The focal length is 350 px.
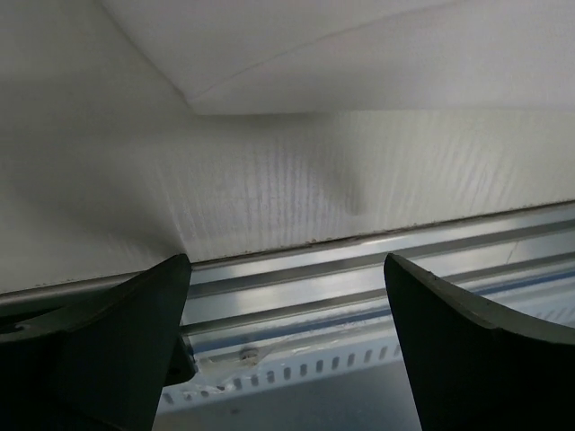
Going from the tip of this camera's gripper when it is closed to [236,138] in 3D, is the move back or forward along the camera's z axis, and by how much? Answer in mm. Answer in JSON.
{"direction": "back", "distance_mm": 27}

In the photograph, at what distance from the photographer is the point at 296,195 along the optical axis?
0.472 feet

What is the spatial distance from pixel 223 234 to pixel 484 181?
12.2cm

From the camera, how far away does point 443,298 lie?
92mm

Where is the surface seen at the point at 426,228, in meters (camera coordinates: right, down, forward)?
(0.074, 0.002, 0.173)

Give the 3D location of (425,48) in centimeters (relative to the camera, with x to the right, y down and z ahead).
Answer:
(4.9, -5.8, 11.3)

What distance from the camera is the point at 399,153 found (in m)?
0.14

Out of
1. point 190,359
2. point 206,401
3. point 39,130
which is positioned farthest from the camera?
point 206,401

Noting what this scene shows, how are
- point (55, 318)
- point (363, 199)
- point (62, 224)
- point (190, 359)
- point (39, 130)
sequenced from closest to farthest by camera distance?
point (55, 318)
point (39, 130)
point (62, 224)
point (363, 199)
point (190, 359)

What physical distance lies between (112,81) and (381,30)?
3.26 inches

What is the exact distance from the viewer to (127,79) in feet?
0.34

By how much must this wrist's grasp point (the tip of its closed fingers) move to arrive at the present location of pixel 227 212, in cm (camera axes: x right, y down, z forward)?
(-1.9, -2.2, -0.6)

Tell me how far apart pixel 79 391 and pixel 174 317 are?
2.24 inches

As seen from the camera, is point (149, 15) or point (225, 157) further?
point (225, 157)

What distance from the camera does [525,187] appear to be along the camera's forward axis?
16.6 cm

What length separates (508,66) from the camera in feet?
0.40

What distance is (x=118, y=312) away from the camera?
0.293ft

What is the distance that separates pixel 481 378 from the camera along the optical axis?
73mm

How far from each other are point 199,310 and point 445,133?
5.42 inches

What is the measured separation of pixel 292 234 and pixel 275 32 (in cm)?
8.3

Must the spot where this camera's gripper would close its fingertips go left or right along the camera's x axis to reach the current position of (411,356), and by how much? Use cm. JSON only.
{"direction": "right", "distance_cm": 4.6}

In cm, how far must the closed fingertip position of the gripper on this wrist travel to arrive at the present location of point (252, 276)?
2.2

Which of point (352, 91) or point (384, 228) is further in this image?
point (384, 228)

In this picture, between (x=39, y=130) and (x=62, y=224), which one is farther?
(x=62, y=224)

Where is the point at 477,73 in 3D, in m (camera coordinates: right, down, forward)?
(0.072, -0.054, 0.122)

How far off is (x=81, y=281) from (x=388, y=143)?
14.1cm

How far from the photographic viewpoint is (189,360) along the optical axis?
0.636ft
